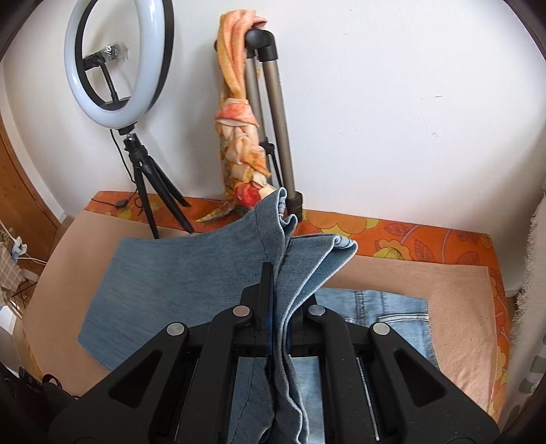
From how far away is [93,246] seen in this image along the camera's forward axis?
1.244ft

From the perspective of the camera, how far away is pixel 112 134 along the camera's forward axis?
35.2cm

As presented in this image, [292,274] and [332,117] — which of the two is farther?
[332,117]

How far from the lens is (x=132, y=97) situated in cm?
18.5

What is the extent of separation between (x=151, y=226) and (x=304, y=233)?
0.297 m

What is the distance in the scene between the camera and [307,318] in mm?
75

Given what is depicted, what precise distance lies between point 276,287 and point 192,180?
0.388m

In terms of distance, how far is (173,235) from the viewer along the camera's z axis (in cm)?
38.5

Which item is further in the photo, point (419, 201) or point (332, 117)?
point (419, 201)

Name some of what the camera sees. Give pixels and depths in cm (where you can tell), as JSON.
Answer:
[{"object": "orange flowered cloth", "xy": [410, 236], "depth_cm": 33.0}, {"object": "tan mat", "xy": [454, 301]}, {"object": "tripod", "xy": [139, 153], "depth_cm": 27.6}, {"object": "orange scarf", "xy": [246, 137], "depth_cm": 19.5}, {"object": "pants", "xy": [191, 273]}]

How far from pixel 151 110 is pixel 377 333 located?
1.424 ft

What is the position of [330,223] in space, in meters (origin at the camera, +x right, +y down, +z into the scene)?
(0.102, 0.013, 0.370)

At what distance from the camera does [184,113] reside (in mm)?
306

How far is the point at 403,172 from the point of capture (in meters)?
0.281

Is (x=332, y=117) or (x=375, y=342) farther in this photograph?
(x=332, y=117)

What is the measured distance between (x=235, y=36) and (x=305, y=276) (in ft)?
0.668

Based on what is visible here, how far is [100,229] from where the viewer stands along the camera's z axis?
1.370 feet

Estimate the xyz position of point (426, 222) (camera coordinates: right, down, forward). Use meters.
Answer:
(0.298, 0.011, 0.334)
